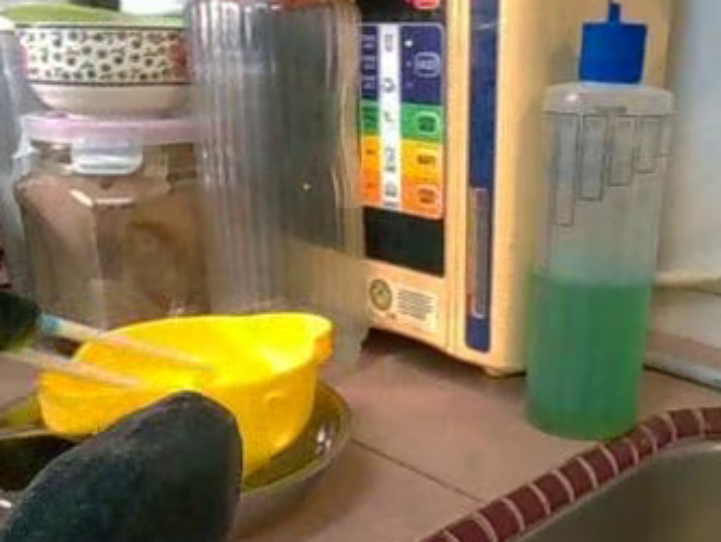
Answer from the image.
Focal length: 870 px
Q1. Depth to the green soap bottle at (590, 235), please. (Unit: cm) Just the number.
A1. 40.3

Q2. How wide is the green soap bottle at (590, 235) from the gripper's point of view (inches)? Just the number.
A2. 2.2

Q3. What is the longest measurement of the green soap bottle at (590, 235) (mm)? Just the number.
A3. 205

